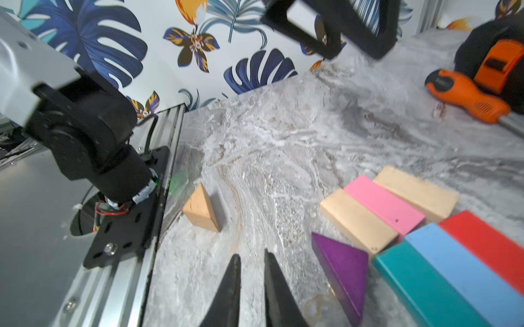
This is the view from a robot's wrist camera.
Q1. Is the orange-handled screwdriver at (450, 85) right of the gripper or left of it?
A1. Pretty sure it's right.

Q2. How far is the rectangle at (402, 218) from the end effector fingertips?
A2. Roughly 14.2 centimeters.

Q3. wrist view, fingers at the orange-handled screwdriver at (450, 85), up or down?
A3. Camera frame says up.

Q4. how far forward along the approach axis is the orange-handled screwdriver at (450, 85) relative to the finger tips
A4. Around 21.0 centimeters to go.

